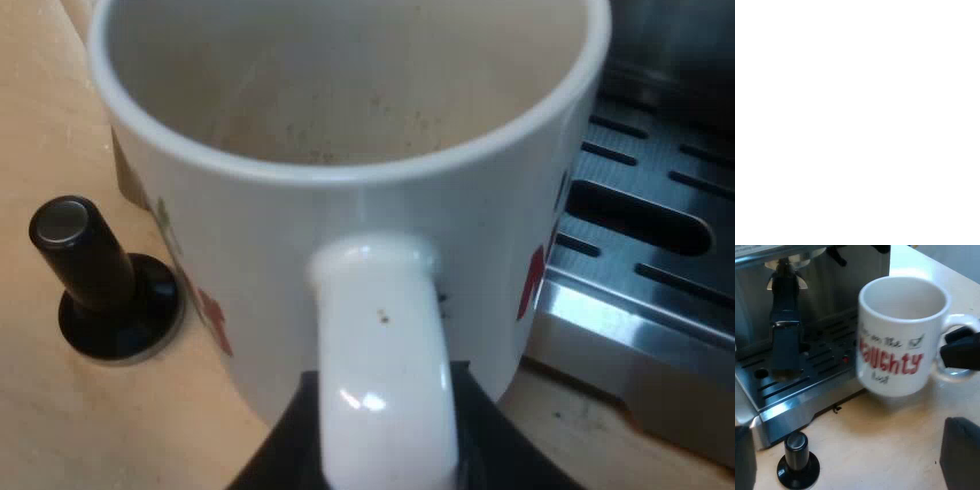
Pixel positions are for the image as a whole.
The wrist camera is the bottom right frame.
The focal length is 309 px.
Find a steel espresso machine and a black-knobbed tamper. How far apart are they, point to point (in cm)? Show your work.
Steel espresso machine: at (823, 291), depth ≈ 45.2 cm
Black-knobbed tamper: at (797, 459), depth ≈ 32.2 cm
Offset across the image ≈ 21.1 cm
Depth offset = 45.2 - 32.2 = 13.0 cm
Distance = √(offset across the image² + depth offset²) = √(21.1² + 13.0²) = 24.8 cm
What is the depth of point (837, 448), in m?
0.392
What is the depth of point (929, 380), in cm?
48.6
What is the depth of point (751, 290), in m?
0.372
